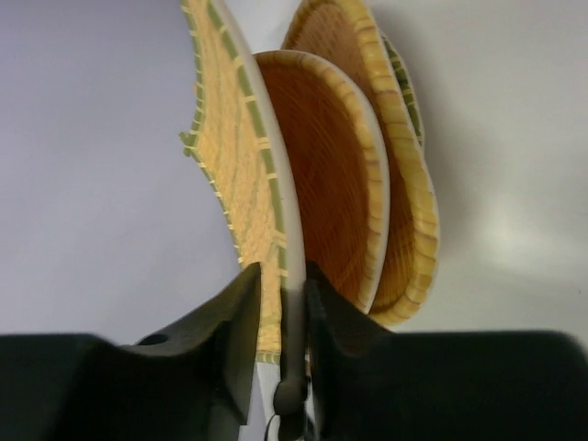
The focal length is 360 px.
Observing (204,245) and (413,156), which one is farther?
(204,245)

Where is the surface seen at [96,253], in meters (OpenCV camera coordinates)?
(-0.306, 0.046, 0.552)

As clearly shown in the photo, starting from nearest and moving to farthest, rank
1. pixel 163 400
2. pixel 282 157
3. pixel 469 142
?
pixel 163 400 → pixel 282 157 → pixel 469 142

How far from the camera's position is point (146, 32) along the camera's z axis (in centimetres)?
53.0

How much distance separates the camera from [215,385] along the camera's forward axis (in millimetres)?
70

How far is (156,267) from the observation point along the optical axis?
592 millimetres

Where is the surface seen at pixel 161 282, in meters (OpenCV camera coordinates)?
(-0.222, 0.098, 0.599)

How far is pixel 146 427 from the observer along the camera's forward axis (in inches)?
1.84

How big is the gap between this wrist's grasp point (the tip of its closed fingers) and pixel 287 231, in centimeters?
3.3

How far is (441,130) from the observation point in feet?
0.620

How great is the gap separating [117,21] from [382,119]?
52.3 cm

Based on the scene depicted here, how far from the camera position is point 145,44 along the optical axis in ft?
1.746

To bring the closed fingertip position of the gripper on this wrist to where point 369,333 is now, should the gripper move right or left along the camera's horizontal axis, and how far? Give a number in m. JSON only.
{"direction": "right", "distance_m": 0.021}

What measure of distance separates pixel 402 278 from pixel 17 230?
556mm

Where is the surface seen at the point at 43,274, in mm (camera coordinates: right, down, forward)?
(-371, 75, 528)

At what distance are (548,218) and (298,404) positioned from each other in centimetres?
12.4

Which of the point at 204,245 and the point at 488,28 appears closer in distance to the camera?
the point at 488,28

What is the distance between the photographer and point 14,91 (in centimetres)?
47.9

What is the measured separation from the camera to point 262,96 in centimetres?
12.8

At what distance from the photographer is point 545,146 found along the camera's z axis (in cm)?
14.3

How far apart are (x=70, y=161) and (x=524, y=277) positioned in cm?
56.8

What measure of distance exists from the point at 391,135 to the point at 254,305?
0.292 feet

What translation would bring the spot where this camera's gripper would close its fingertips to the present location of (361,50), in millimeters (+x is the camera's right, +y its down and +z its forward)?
(34, -96, 12)

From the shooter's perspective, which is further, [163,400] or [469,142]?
[469,142]

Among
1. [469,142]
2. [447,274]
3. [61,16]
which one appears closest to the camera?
[469,142]

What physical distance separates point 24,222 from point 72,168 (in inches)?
3.93

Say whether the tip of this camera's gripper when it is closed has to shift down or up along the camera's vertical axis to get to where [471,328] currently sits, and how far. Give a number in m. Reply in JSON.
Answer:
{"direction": "down", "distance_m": 0.038}
